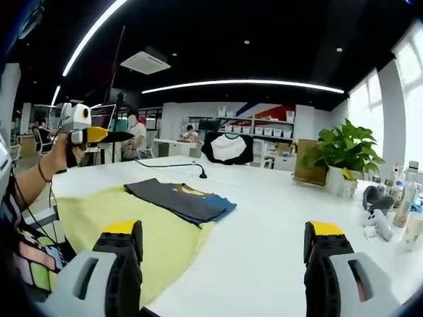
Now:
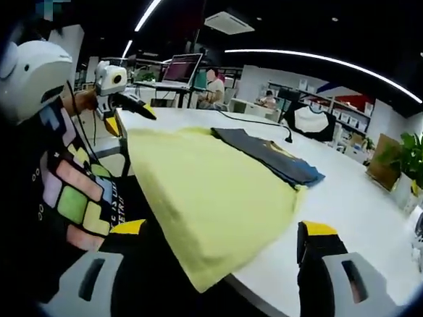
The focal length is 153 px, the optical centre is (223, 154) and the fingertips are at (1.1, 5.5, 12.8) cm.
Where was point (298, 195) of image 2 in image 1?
[201, 234]
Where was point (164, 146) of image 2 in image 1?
[86, 212]
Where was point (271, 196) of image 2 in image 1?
[174, 241]
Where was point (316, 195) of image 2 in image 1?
[225, 227]
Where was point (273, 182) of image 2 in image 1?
[178, 227]
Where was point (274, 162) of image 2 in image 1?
[181, 206]
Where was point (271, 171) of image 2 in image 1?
[178, 216]
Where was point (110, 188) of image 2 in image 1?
[58, 255]
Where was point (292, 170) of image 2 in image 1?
[197, 210]
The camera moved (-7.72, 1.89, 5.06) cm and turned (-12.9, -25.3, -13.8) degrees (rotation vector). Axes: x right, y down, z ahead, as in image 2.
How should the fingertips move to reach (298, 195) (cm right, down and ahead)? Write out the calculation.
In image 1: (201, 234)
Lens distortion: too large to triangulate
Depth by eye: about 23.4 cm
Right of the camera: about 12.8 cm
Down from the camera: about 7.1 cm
Offset = (right, down, depth) - fingertips = (12.8, 7.1, 23.4) - (1.1, 5.5, 12.8) = (11.7, 1.6, 10.6) cm
Would closing now pinch that exact spot? no
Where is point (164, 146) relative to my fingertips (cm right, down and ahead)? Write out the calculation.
In image 1: (86, 212)
Lens distortion: too large to triangulate
Depth by eye: about 30.6 cm
Right of the camera: about -12.4 cm
Down from the camera: about -1.7 cm
Offset = (right, down, depth) - fingertips = (-12.4, -1.7, 30.6) - (1.1, 5.5, 12.8) = (-13.5, -7.2, 17.8) cm
Would closing now pinch that exact spot? no
